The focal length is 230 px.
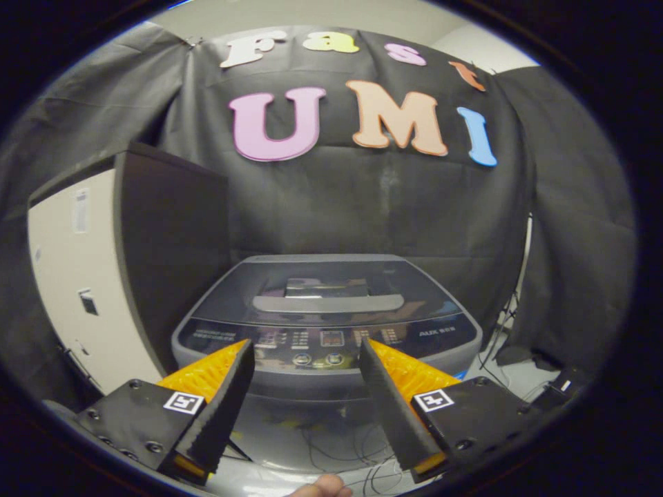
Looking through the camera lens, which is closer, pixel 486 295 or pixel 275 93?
pixel 275 93

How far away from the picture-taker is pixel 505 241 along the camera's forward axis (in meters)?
0.563

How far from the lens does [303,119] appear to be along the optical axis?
473 millimetres

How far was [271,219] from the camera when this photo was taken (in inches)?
20.53

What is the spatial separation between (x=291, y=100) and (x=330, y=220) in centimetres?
38.7

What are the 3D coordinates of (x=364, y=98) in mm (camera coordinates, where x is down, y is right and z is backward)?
(-448, 98, -460)

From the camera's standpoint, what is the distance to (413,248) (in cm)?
54.3

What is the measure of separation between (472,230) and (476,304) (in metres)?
0.263

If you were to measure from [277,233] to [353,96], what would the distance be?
1.541 ft

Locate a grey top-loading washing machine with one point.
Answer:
(326, 324)

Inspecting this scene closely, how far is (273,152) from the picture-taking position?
1.607 ft

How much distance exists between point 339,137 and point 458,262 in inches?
19.17

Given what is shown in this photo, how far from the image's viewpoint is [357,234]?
53.2 centimetres

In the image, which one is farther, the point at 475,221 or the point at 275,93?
the point at 475,221

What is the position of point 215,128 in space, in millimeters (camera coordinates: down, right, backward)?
(-380, -303, -472)

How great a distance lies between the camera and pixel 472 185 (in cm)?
52.9

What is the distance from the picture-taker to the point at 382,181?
50.9cm
